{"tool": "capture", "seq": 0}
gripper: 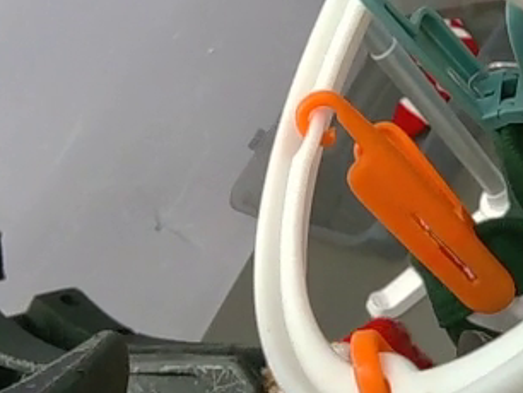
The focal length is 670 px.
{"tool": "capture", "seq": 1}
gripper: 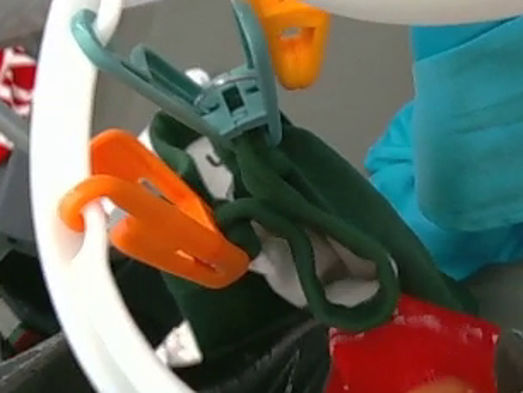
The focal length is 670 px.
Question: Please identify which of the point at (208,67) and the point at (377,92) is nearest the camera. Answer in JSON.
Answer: {"value": "point at (377,92)"}

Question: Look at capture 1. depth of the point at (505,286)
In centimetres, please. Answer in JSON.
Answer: {"value_cm": 54.5}

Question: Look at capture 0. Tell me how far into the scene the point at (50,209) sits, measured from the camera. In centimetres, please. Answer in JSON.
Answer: {"value_cm": 90.2}

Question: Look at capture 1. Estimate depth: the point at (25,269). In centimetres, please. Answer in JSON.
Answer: {"value_cm": 26.4}

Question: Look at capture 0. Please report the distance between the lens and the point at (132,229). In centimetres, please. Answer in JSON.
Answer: {"value_cm": 96.7}

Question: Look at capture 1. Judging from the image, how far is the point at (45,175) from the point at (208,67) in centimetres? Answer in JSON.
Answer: {"value_cm": 72.7}

